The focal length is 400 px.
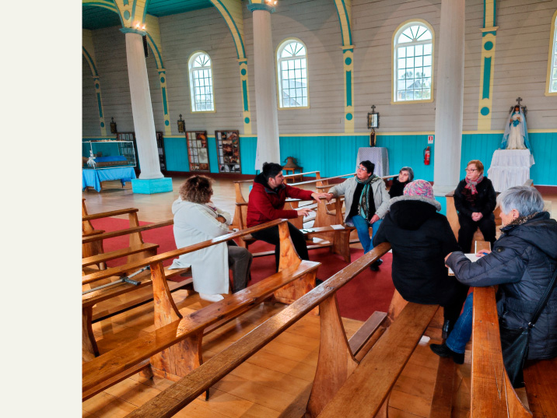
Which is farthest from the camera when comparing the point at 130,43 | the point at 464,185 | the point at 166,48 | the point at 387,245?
the point at 166,48

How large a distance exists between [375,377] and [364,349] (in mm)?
801

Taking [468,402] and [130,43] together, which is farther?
[130,43]

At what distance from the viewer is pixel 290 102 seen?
12.3 m

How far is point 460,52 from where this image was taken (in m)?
5.62

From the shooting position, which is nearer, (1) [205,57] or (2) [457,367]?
(2) [457,367]

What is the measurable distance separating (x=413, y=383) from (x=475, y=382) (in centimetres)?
109

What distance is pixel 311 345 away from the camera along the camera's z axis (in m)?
2.68

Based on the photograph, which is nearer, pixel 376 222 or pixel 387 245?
pixel 387 245

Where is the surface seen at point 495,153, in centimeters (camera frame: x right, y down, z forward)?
(475, -123, 817)

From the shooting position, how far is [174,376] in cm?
248

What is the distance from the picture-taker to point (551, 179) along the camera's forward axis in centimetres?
840

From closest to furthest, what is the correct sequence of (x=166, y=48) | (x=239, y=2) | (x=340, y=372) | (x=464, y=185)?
(x=340, y=372) < (x=464, y=185) < (x=239, y=2) < (x=166, y=48)

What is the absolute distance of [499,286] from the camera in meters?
1.91

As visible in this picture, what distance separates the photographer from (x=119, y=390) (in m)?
2.46

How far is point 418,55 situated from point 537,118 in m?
3.32

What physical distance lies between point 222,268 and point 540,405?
7.57 feet

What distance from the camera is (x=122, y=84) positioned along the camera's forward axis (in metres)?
16.3

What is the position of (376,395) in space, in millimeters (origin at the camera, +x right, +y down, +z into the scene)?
(361, 697, 1462)

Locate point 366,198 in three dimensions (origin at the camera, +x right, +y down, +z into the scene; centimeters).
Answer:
(90, -10, 403)

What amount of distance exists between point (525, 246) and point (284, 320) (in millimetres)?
1063

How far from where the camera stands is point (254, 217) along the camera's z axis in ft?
12.6

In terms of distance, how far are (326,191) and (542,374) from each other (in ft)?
15.1
